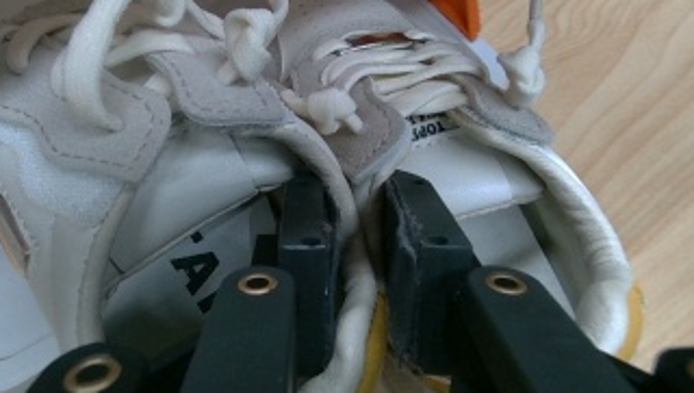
What's the distance from my viewpoint to point (684, 252) (centimetres)? Tell me briefly.

I'd say 20 centimetres.

Find the distance between point (688, 363) and the camera. I need it in centimetres. Tell me briefly.

Depth: 6 centimetres.

Which object has the greater depth, point (243, 246) or point (129, 153)? Tell me briefly.

Point (243, 246) is the more distant one.

Which is at a greater distance from the camera, point (460, 216) or point (371, 307)? Tell me briefly.

Point (460, 216) is the more distant one.

Checking: how far is point (486, 285) from my camera right now (centimetres)? Tell me briefly.

It's 7 centimetres away.

how far apart point (684, 252) and point (486, 285)
I need it in centimetres. Tell me briefly.

Somewhere around 17 centimetres.

